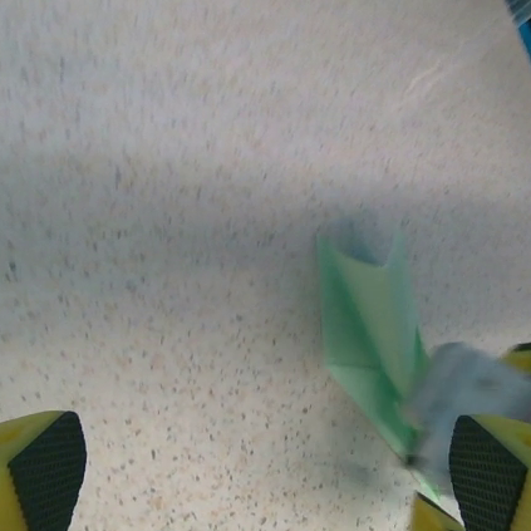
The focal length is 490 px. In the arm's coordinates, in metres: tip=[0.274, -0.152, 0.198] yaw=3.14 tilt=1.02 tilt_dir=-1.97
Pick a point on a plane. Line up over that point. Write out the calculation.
Plane: at (367, 321)
Where the gripper would land: (65, 461)
Gap right in the picture ≈ 0.203 m
Gap up in the picture ≈ 0.104 m
Picture right, in the arm's axes = (cos(yaw), sin(yaw)) = (cos(3.14), sin(3.14)) = (-1.000, 0.002)
Picture up, in the arm's axes = (-sin(yaw), cos(yaw)) = (-0.002, -1.000)
Move = gap right × picture right + gap up × picture up = 0.203 × (-1.000, 0.002) + 0.104 × (-0.002, -1.000) = (-0.203, -0.104) m
New position = tip + move = (0.274, -0.152) + (-0.203, -0.104) = (0.071, -0.256) m
Distance to move = √((-0.203)² + (-0.104)²) = 0.228 m
Lined up before the move (within 0.02 m)? 0.228 ≥ 0.02, so no
